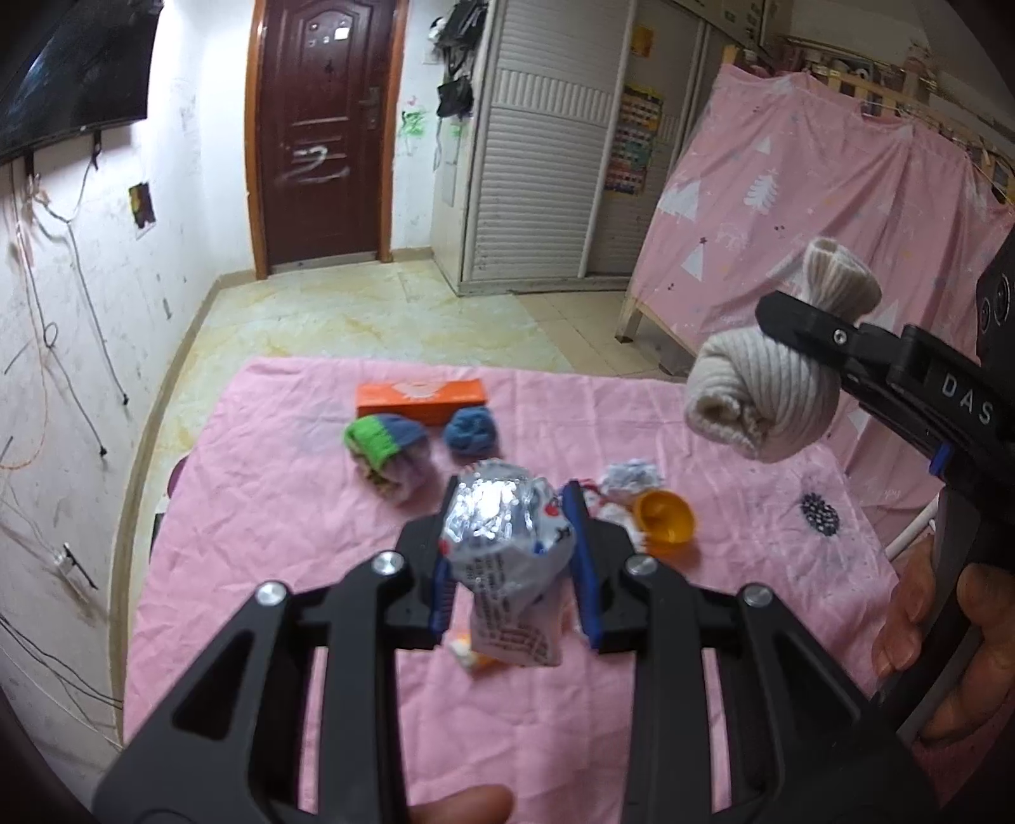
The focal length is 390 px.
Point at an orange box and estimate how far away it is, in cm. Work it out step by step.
Pixel: (428, 402)
Opposite edges: (356, 405), (486, 402)
Size in pixels = √((486 − 356)² + (405 − 402)²) = 130 px
True size ≈ 9.0 cm
Depth = focal length × true size / size in pixels = 390 × 9.0 / 130 = 27.0 cm
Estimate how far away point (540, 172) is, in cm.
174.1
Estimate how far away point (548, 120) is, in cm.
155.2
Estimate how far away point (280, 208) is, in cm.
182.7
